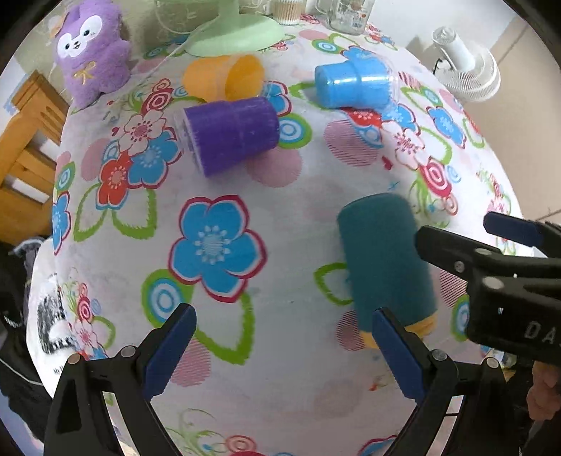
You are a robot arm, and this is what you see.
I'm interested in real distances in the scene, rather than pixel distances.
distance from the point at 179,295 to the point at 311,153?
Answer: 185mm
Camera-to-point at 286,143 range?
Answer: 217mm
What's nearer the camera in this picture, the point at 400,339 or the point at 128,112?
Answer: The point at 400,339
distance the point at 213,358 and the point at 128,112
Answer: 330mm
